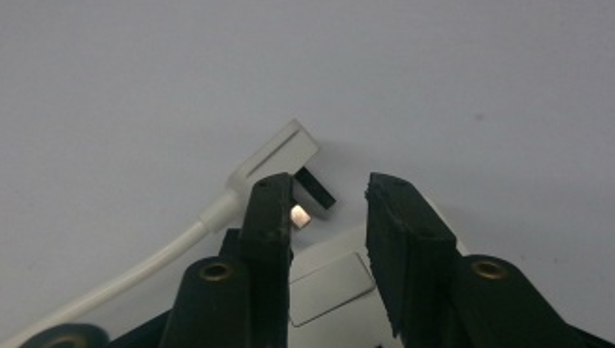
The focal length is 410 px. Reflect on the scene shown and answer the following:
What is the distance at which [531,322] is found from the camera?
2.45 inches

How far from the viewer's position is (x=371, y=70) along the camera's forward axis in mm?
212

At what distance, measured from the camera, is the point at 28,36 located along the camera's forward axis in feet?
0.834

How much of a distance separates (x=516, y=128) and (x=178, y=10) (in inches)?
8.02

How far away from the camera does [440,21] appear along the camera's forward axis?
0.225 m

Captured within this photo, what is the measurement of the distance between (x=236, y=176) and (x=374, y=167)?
67 mm

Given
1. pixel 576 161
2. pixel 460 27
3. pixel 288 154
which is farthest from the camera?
pixel 460 27

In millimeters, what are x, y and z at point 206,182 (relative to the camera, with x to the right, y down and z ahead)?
(-47, 4, 187)

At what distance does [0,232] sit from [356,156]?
16.9 centimetres

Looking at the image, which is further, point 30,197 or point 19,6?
point 19,6

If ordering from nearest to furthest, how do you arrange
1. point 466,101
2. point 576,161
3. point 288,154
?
point 288,154 < point 576,161 < point 466,101

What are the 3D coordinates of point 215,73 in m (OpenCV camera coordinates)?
(-0.050, -0.054, 0.221)

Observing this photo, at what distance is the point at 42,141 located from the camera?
209 mm

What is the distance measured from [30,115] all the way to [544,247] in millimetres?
259

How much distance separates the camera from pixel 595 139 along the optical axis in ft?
0.590

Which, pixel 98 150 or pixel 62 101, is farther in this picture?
pixel 62 101

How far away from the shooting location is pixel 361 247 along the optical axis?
0.457 feet

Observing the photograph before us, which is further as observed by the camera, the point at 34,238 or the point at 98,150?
the point at 98,150

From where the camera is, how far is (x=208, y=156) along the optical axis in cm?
19.4

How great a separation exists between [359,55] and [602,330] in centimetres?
15.8

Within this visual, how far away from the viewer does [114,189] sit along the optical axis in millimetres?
189

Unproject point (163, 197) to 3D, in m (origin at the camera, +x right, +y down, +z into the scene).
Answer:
(-0.066, 0.011, 0.185)

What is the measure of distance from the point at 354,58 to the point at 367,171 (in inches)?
2.72
